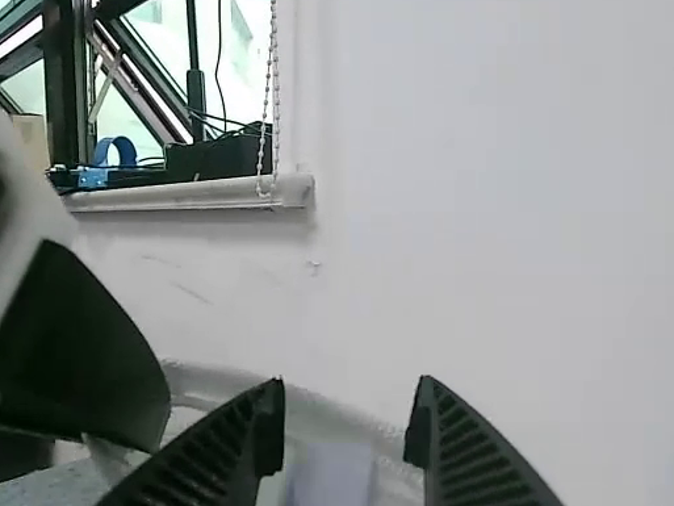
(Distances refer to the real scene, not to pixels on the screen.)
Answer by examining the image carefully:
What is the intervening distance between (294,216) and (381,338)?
0.537ft

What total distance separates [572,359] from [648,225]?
10.5 centimetres

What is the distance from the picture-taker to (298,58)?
586 mm

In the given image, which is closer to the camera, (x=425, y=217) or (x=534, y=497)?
(x=534, y=497)

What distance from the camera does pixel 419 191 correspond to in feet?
1.642

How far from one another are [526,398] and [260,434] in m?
0.370

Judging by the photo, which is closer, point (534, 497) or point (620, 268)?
point (534, 497)

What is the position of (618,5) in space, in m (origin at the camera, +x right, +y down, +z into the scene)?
(0.179, -0.157, 0.384)

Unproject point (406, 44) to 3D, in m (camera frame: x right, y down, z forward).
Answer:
(0.057, -0.171, 0.494)

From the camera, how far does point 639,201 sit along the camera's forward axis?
385mm

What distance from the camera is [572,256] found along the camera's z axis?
41.6 centimetres

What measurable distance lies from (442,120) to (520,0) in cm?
10.0

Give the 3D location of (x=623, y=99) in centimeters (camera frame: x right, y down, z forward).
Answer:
(18.5, -9.9, 38.7)

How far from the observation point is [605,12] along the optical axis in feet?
1.276

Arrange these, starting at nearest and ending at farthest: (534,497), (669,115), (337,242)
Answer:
(534,497), (669,115), (337,242)

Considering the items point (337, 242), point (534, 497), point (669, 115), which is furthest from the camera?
point (337, 242)

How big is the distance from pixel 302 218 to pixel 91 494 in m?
0.312

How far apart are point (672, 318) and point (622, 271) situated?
42mm

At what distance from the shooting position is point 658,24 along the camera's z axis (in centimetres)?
36.9

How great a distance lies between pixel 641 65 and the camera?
0.378 meters

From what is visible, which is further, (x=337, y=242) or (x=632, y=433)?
(x=337, y=242)

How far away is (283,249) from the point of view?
63.1cm

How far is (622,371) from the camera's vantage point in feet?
1.298
